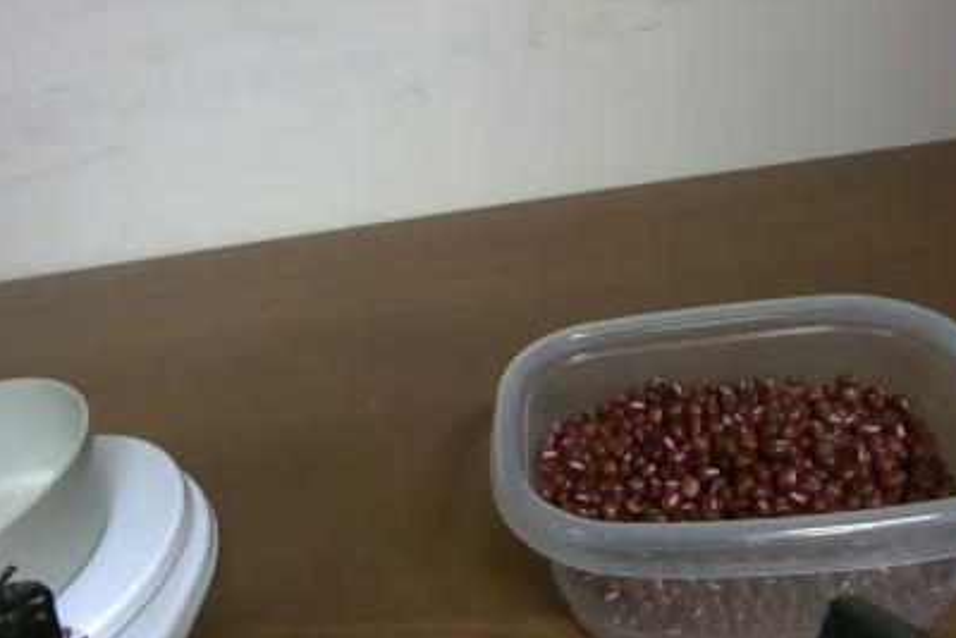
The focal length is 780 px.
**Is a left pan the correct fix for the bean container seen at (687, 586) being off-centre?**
No.

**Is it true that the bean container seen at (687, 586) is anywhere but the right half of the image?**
No.

